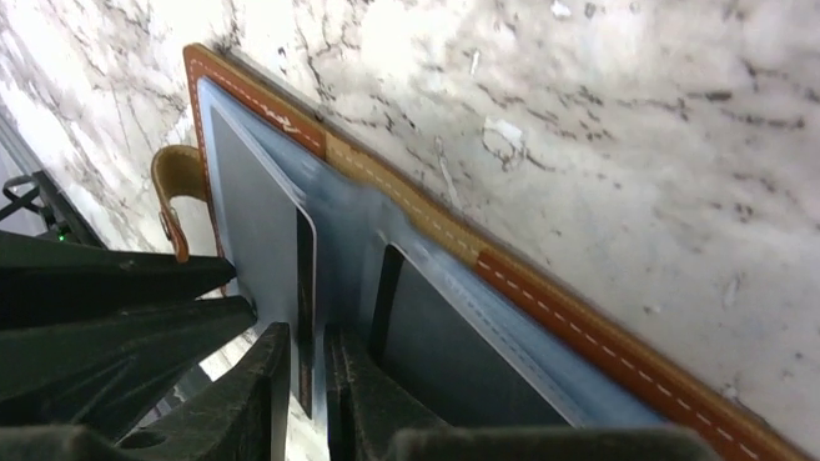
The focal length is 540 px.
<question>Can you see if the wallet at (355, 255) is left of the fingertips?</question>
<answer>Nope.</answer>
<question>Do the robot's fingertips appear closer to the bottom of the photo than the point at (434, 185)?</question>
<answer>Yep.</answer>
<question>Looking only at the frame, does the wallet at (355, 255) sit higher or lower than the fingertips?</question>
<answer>Higher.</answer>
